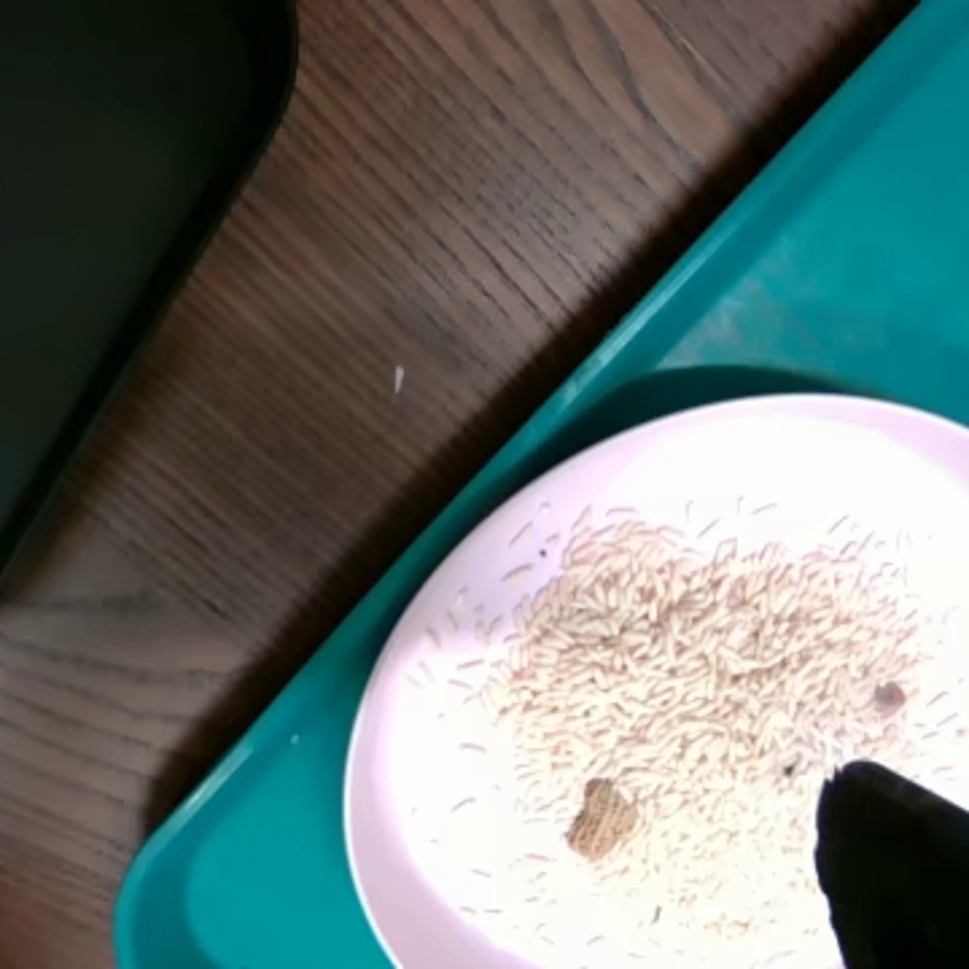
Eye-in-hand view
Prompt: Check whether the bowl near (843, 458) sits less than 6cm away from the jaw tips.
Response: No.

